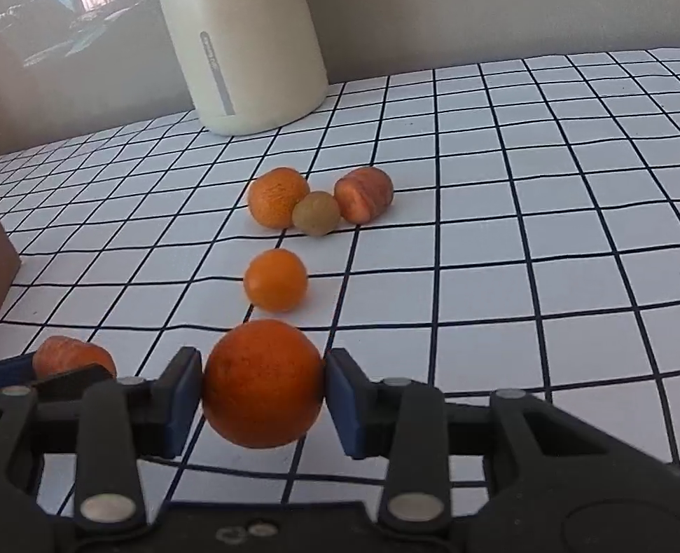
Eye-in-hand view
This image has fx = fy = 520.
what is distance of the orange at (x=263, y=382) to the camera
Report lengths in centimeters.
Around 12.7 cm
what is distance of pixel (x=239, y=217) to the camera
Report lengths in centimeters.
Around 34.2 cm
what is distance of pixel (x=214, y=266) to the camera
Report lengths in centimeters.
Around 30.2 cm
